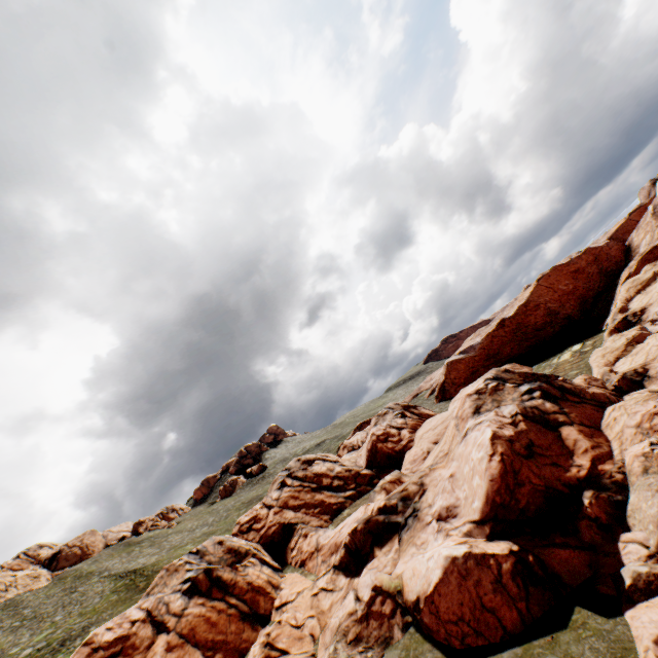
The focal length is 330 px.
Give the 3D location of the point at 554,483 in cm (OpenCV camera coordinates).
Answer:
(1082, 742, 1577)

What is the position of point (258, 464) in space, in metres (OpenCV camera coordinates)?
(-16.94, 32.52, 79.12)

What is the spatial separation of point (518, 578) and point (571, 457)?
6775mm

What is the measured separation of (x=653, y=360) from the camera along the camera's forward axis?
2350cm

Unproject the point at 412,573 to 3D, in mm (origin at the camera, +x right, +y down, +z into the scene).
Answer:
(4258, 12408, 16719)

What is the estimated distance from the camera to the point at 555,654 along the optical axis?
1102cm

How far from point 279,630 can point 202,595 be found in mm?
7096

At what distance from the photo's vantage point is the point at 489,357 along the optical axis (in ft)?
179

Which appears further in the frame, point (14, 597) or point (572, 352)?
point (14, 597)

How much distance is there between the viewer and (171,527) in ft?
222

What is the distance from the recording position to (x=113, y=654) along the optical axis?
19141mm

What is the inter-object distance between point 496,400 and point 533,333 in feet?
124

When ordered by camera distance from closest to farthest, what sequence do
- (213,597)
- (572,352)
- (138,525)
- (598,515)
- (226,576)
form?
(598,515), (213,597), (226,576), (572,352), (138,525)

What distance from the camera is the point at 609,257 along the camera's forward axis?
57250mm

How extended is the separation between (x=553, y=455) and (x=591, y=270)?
2067 inches

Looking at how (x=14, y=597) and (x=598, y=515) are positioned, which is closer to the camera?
(x=598, y=515)

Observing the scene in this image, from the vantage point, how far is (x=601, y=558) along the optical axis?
42.3 ft

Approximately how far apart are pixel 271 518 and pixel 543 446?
2784cm

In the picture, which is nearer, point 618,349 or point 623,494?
point 623,494

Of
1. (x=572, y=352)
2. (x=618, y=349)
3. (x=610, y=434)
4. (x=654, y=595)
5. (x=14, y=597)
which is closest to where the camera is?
(x=654, y=595)

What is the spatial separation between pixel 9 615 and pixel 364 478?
6355cm

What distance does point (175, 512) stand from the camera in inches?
3078

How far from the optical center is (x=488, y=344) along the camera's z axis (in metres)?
53.9
